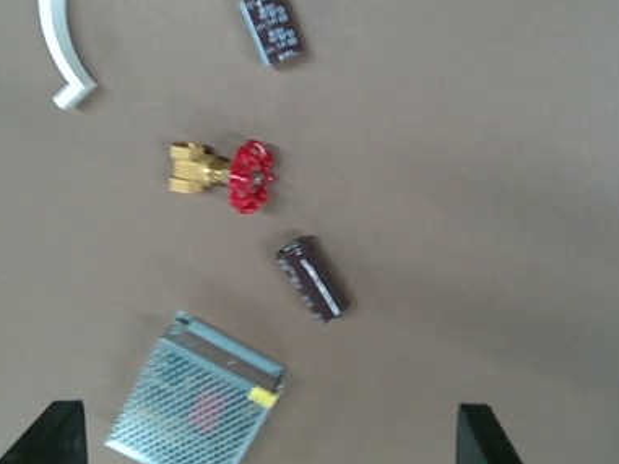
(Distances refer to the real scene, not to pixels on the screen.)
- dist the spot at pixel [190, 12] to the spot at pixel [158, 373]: 27 cm.
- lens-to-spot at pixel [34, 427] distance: 14 cm.
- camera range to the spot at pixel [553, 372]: 49 cm.
